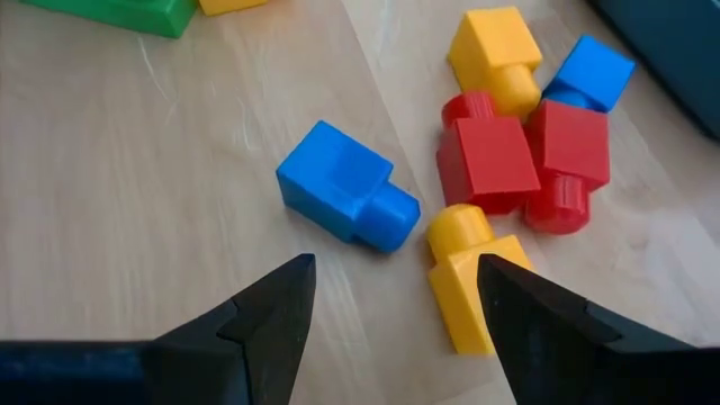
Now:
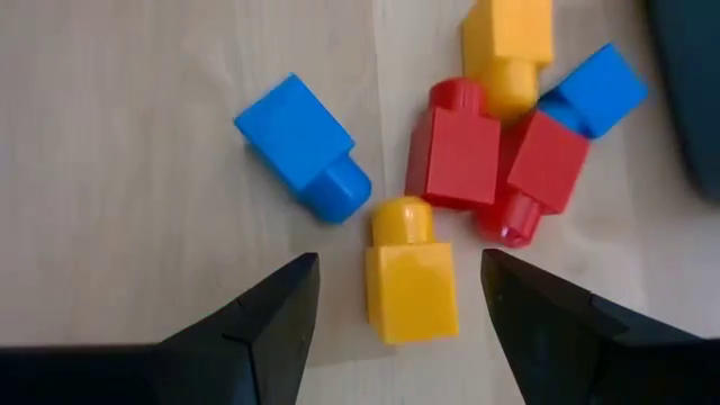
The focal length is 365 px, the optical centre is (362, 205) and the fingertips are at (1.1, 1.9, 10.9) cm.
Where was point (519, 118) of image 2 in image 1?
[529, 116]
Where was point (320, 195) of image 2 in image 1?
[372, 225]
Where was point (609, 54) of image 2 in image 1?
[587, 42]
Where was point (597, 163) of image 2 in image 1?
[617, 141]
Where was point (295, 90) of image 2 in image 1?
[325, 132]
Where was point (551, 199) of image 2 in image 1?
[592, 171]
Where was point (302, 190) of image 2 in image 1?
[354, 223]
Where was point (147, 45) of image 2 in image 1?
[177, 139]
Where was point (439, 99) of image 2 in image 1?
[454, 113]
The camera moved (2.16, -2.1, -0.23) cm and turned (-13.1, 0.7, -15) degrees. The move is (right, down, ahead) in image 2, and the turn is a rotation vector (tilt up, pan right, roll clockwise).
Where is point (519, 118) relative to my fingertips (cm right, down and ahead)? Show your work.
Match in image 1: (529, 116)
Lens distortion: small
With the camera's turn undone = (529, 116) rotated by (13.1, -0.7, 15) degrees = (565, 74)
Shift in x = 565 - 519 = 46 px
Pixels from centre = 565 - 362 = 203 px
Depth = (focal length * move right - pixels from centre * move ahead) / shift = (365 * 2.16 - 203 * (-0.23)) / 46 = (788.4 - (-46.69)) / 46 = 835.09 / 46 = 18.2 cm
Right of the camera = (x - centre x) * depth / focal length = (519 - 362) * 18.2 / 365 = 7.8 cm
Down from the camera = (y - centre y) * depth / focal length = (118 - 205) * 18.2 / 365 = -4.3 cm
Offset = (right, down, depth) - fingertips = (7.8, -4.3, 18.2) - (1.1, 1.9, 10.9) = (6.7, -6.2, 7.3) cm
Is that point where the fingertips would close? no
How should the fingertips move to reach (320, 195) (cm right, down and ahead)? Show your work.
Match in image 1: (372, 225)
Lens distortion: small
With the camera's turn undone = (372, 225) rotated by (13.1, -0.7, 15) degrees = (373, 143)
Shift in x = 373 - 320 = 53 px
Pixels from centre = 373 - 362 = 11 px
Depth = (focal length * move right - pixels from centre * move ahead) / shift = (365 * 2.16 - 11 * (-0.23)) / 53 = (788.4 - (-2.53)) / 53 = 790.93 / 53 = 14.9 cm
Right of the camera = (x - centre x) * depth / focal length = (320 - 362) * 14.9 / 365 = -1.7 cm
Down from the camera = (y - centre y) * depth / focal length = (195 - 205) * 14.9 / 365 = -0.4 cm
Offset = (right, down, depth) - fingertips = (-1.7, -0.4, 14.9) - (1.1, 1.9, 10.9) = (-2.8, -2.3, 4.0) cm
Is that point where the fingertips would close? no
